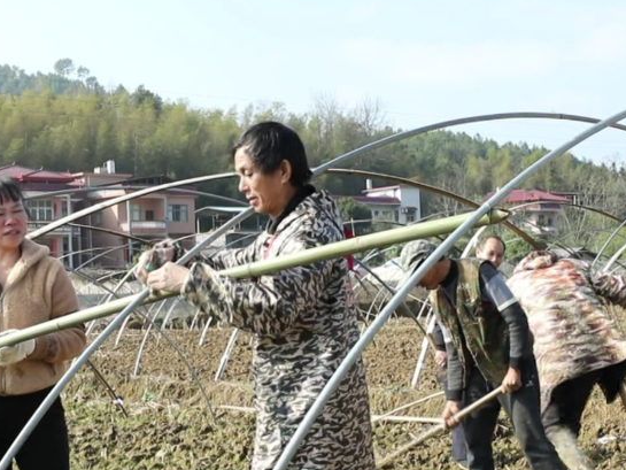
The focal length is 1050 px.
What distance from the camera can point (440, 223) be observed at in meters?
2.17

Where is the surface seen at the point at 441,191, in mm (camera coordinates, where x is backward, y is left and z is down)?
(-4069, -501, -170)

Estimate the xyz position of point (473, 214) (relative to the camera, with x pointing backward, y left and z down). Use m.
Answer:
(-2.09, -0.32, -0.04)

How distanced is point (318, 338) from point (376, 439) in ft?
12.8

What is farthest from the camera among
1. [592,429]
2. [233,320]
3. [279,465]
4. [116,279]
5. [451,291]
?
[116,279]

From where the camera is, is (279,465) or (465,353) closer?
(279,465)

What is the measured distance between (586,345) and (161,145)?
47.5 meters

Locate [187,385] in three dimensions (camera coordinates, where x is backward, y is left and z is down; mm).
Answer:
(-9406, 1124, 1353)

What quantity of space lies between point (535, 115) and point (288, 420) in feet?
5.63

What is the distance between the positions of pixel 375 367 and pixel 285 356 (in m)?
8.41

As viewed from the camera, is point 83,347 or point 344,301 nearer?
point 344,301

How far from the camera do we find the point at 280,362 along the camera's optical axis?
2551 millimetres

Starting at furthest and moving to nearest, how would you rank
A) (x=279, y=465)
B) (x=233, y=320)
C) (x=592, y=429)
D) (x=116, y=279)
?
1. (x=116, y=279)
2. (x=592, y=429)
3. (x=233, y=320)
4. (x=279, y=465)

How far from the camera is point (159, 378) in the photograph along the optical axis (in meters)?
9.80

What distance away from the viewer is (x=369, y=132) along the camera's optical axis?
3436cm

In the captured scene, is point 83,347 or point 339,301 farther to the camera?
point 83,347

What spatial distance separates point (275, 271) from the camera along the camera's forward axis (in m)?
2.41

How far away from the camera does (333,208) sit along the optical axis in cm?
260

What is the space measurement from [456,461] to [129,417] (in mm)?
3069

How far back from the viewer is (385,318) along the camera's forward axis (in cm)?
206

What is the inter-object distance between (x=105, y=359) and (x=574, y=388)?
8127 mm

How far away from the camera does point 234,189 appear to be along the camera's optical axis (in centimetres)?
3340

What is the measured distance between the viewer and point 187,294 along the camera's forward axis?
7.97 ft
